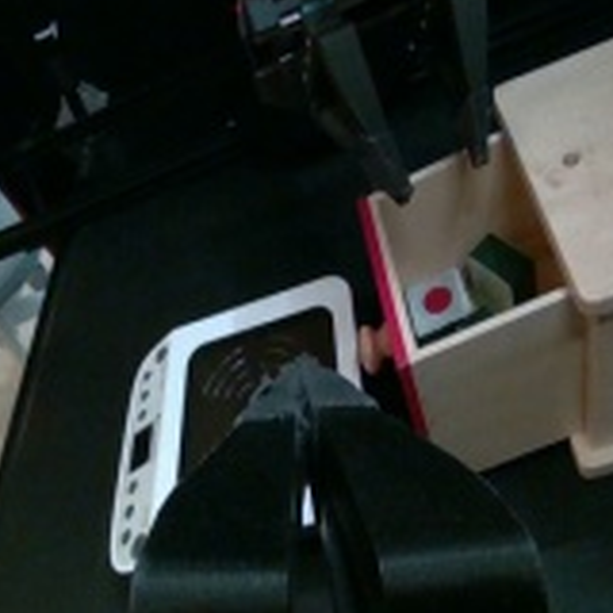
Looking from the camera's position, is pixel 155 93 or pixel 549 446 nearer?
pixel 549 446

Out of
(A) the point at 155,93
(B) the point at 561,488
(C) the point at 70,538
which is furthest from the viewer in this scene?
(A) the point at 155,93

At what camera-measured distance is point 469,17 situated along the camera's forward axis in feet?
1.039

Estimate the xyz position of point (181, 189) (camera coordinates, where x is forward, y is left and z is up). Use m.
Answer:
(0.646, 0.135, 0.094)

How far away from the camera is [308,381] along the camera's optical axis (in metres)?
0.127

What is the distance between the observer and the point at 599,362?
11.66 inches

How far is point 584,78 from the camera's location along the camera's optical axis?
1.190 ft

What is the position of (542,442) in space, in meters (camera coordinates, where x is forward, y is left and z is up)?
(0.338, -0.130, -0.056)

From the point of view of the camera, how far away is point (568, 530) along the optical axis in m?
0.319

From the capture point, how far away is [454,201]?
38.7 centimetres

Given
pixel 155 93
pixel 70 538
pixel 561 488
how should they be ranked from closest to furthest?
pixel 561 488
pixel 70 538
pixel 155 93

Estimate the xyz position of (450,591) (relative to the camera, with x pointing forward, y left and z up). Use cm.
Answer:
(7.2, -1.7, -2.6)

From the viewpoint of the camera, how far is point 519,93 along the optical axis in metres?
0.374

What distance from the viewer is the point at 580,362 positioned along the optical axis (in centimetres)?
30.9

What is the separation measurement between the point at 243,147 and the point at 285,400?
1.726ft

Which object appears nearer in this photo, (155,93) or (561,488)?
(561,488)

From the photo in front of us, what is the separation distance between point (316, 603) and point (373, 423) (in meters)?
0.260

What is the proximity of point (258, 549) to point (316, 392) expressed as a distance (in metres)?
0.048

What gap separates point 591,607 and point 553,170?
0.166m

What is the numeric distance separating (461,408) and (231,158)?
38.9cm

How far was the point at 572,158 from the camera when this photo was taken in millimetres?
326

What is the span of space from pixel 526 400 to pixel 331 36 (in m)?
0.172
